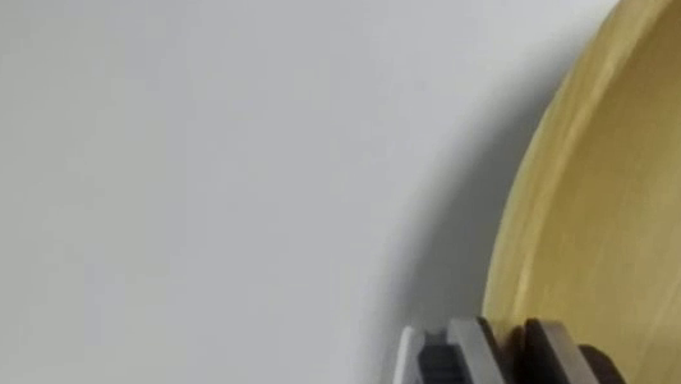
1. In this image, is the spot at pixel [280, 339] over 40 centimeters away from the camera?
No.
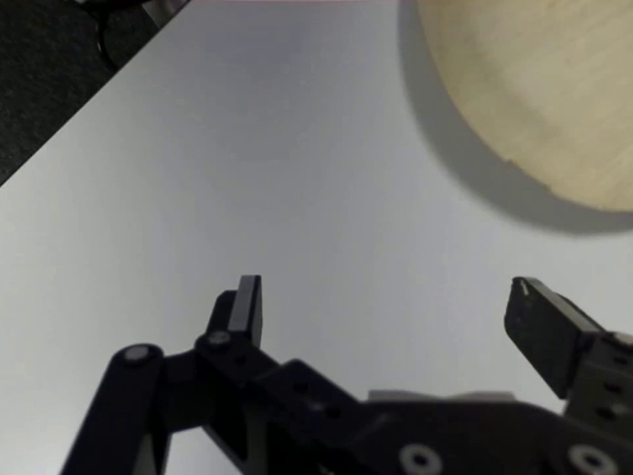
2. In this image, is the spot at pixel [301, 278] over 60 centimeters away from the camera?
No.
